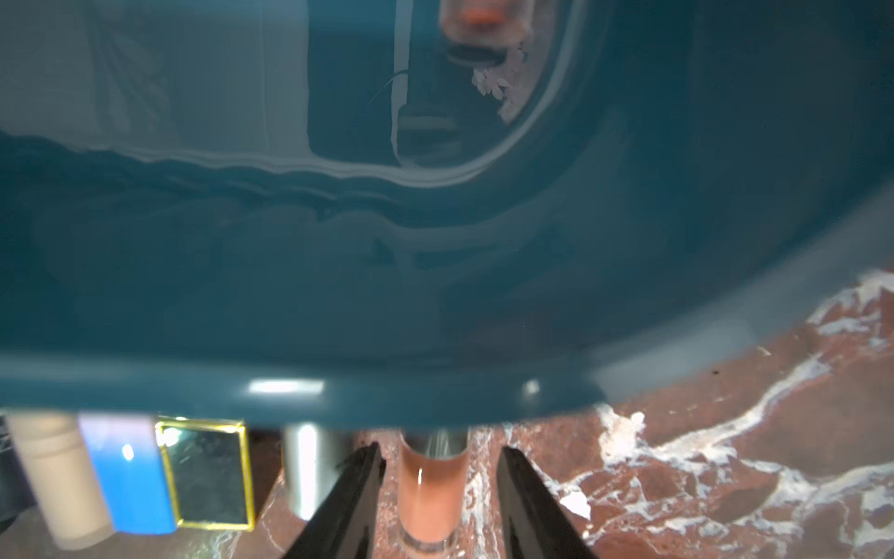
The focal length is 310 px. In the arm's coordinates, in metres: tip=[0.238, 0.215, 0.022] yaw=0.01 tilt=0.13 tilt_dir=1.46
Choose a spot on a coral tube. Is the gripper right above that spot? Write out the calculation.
Coral tube: at (431, 483)
Spot straight below the gripper: (440, 459)
Error right in the picture ≈ -0.003 m
Error up in the picture ≈ -0.004 m
Picture right, in the arm's axes = (cos(yaw), sin(yaw)) = (cos(0.01), sin(0.01)) = (1.000, 0.010)
Picture up, in the arm's axes = (-sin(yaw), cos(yaw)) = (-0.010, 1.000)
Move = error right × picture right + error up × picture up = -0.003 × (1.000, 0.010) + (-0.004) × (-0.010, 1.000) = (-0.003, -0.004) m
Goal = tip + move = (0.238, 0.215) + (-0.003, -0.004) = (0.235, 0.211) m
Length of the move = √((-0.003)² + (-0.004)²) = 0.005 m
Lined up (within 0.02 m)? 0.005 < 0.02, so yes
